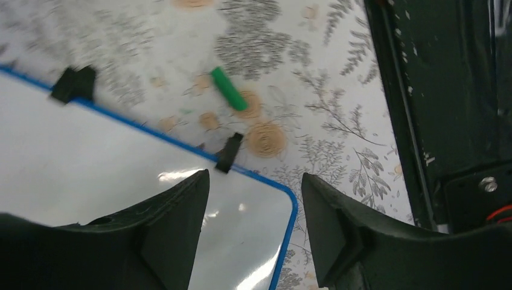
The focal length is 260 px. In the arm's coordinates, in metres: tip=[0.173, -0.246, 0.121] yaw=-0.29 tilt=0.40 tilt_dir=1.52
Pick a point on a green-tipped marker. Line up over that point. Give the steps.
Green-tipped marker: at (230, 93)
Spot straight below the gripper: (266, 115)
Offset right in the image ≈ -0.031 m
Offset up in the image ≈ 0.023 m
Image right, in the arm's axes = (cos(yaw), sin(yaw)) = (cos(-0.29), sin(-0.29)) = (0.958, -0.286)
Image up, in the arm's axes = (-sin(yaw), cos(yaw)) = (0.286, 0.958)
Move = offset right · image right + offset up · image up = -0.031 · (0.958, -0.286) + 0.023 · (0.286, 0.958) = (-0.023, 0.031) m
New position = tip + move = (0.173, -0.246) + (-0.023, 0.031) = (0.150, -0.215) m
Distance to move = √((-0.023)² + 0.031²) = 0.039 m
Lined up before moving (within 0.02 m)? 0.039 ≥ 0.02, so no
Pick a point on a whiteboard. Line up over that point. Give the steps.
Whiteboard: at (87, 163)
Spot straight below the gripper: (266, 115)
Offset right in the image ≈ -0.159 m
Offset up in the image ≈ -0.035 m
Image right, in the arm's axes = (cos(yaw), sin(yaw)) = (cos(-0.29), sin(-0.29)) = (0.958, -0.286)
Image up, in the arm's axes = (-sin(yaw), cos(yaw)) = (0.286, 0.958)
Move = offset right · image right + offset up · image up = -0.159 · (0.958, -0.286) + (-0.035) · (0.286, 0.958) = (-0.162, 0.012) m
New position = tip + move = (0.173, -0.246) + (-0.162, 0.012) = (0.011, -0.234) m
Distance to move = √((-0.162)² + 0.012²) = 0.162 m
Lined up before moving (within 0.02 m)? 0.162 ≥ 0.02, so no
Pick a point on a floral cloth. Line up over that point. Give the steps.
Floral cloth: at (290, 46)
Spot straight below the gripper: (266, 115)
Offset right in the image ≈ 0.019 m
Offset up in the image ≈ 0.061 m
Image right, in the arm's axes = (cos(yaw), sin(yaw)) = (cos(-0.29), sin(-0.29)) = (0.958, -0.286)
Image up, in the arm's axes = (-sin(yaw), cos(yaw)) = (0.286, 0.958)
Move = offset right · image right + offset up · image up = 0.019 · (0.958, -0.286) + 0.061 · (0.286, 0.958) = (0.036, 0.053) m
New position = tip + move = (0.173, -0.246) + (0.036, 0.053) = (0.209, -0.193) m
Distance to move = √(0.036² + 0.053²) = 0.064 m
Lined up before moving (within 0.02 m)? 0.064 ≥ 0.02, so no
